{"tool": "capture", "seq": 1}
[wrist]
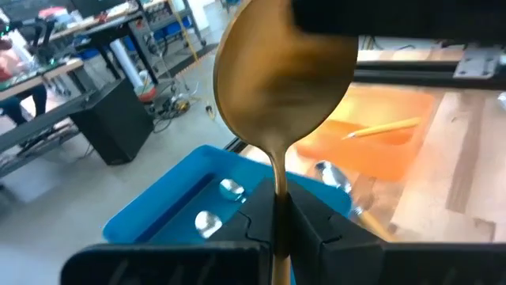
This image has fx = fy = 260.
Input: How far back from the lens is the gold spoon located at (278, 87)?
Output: ~8.8 cm.
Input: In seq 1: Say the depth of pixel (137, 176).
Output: ~205.6 cm.
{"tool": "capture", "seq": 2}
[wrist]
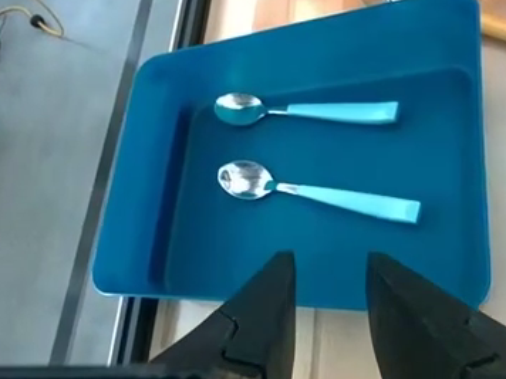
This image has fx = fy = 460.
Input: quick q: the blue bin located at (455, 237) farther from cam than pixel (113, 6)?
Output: No.
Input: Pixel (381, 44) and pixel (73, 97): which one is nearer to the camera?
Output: Pixel (381, 44).
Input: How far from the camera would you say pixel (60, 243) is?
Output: ~175.9 cm.
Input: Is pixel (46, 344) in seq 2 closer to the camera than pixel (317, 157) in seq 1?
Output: No.
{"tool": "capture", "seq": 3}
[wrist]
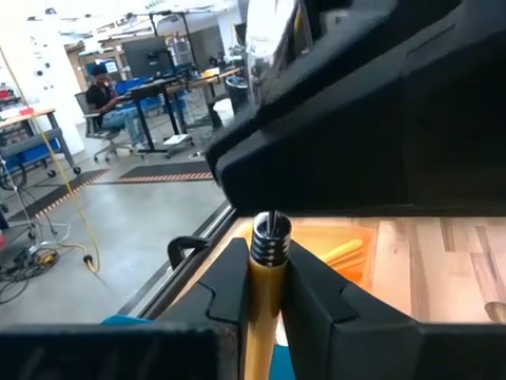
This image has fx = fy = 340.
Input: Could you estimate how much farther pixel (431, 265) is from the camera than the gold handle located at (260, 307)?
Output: ~37.2 cm.
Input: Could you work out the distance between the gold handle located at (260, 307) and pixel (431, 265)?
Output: ~44.5 cm.
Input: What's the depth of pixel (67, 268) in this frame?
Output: ~237.6 cm.
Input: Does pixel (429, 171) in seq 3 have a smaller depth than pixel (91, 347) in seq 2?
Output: Yes.
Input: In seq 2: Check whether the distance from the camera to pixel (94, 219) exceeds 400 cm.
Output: No.
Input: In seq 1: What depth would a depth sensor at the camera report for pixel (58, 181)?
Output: ~233.3 cm.
